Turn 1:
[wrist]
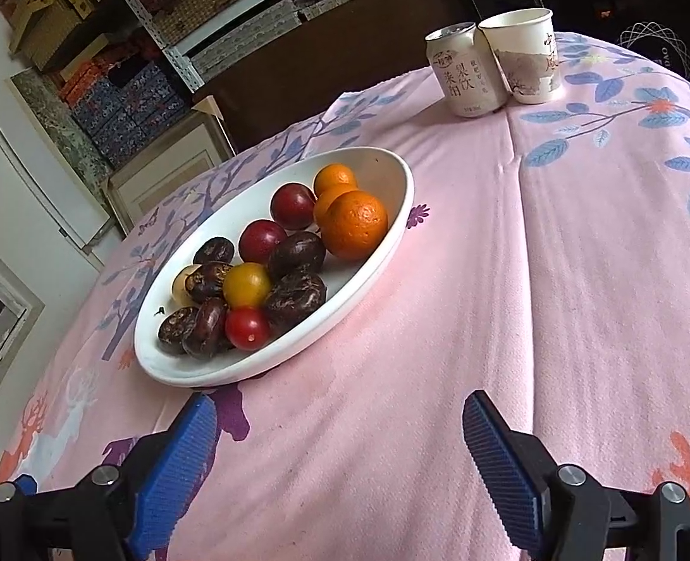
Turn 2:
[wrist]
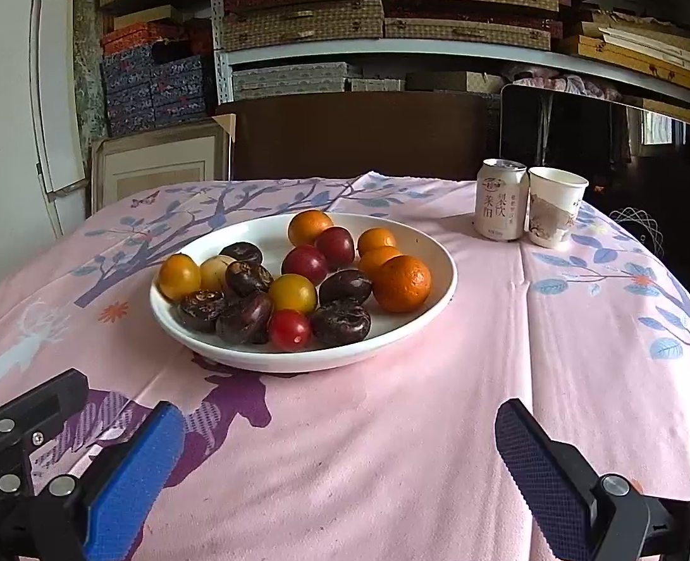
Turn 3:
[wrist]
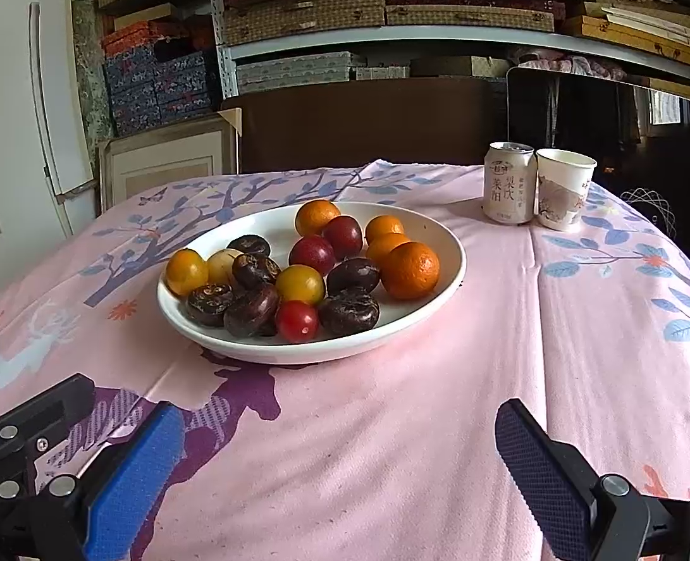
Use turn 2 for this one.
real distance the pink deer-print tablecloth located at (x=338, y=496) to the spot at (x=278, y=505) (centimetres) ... 3.1
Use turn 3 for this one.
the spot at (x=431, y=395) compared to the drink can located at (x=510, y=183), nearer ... spot at (x=431, y=395)
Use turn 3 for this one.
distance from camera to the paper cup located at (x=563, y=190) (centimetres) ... 37.5
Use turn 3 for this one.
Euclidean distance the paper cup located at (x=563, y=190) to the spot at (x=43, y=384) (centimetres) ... 54.4
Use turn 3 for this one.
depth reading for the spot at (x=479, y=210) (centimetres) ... 46.9
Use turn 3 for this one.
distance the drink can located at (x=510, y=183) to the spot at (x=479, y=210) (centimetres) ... 7.0
